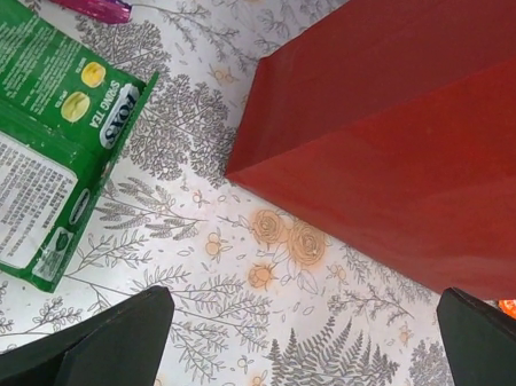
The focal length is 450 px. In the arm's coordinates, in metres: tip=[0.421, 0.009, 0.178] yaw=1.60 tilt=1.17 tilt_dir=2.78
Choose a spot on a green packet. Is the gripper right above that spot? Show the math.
Green packet: at (40, 113)
Spot straight below the gripper: (124, 299)
Offset right in the picture ≈ -0.058 m
Offset up in the picture ≈ 0.095 m
Picture right, in the arm's axes = (cos(yaw), sin(yaw)) = (cos(1.60), sin(1.60)) = (-0.029, 1.000)
Picture up, in the arm's axes = (-sin(yaw), cos(yaw)) = (-1.000, -0.029)
Move = offset right · picture right + offset up · picture up = -0.058 · (-0.029, 1.000) + 0.095 · (-1.000, -0.029) = (-0.093, -0.061) m
Target = tip + move = (0.421, 0.009) + (-0.093, -0.061) = (0.328, -0.052) m
Distance to move = √((-0.093)² + (-0.061)²) = 0.111 m
Lined up (within 0.02 m)? 0.111 ≥ 0.02, so no
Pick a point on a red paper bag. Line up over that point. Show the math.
Red paper bag: at (470, 124)
Spot straight below the gripper: (124, 299)
Offset right in the picture ≈ 0.081 m
Offset up in the picture ≈ 0.077 m
Picture right, in the arm's axes = (cos(yaw), sin(yaw)) = (cos(1.60), sin(1.60)) = (-0.029, 1.000)
Picture up, in the arm's axes = (-sin(yaw), cos(yaw)) = (-1.000, -0.029)
Move = offset right · picture right + offset up · picture up = 0.081 · (-0.029, 1.000) + 0.077 · (-1.000, -0.029) = (-0.079, 0.079) m
Target = tip + move = (0.421, 0.009) + (-0.079, 0.079) = (0.342, 0.088) m
Distance to move = √((-0.079)² + 0.079²) = 0.112 m
Lined up already (within 0.02 m)? 0.112 ≥ 0.02, so no
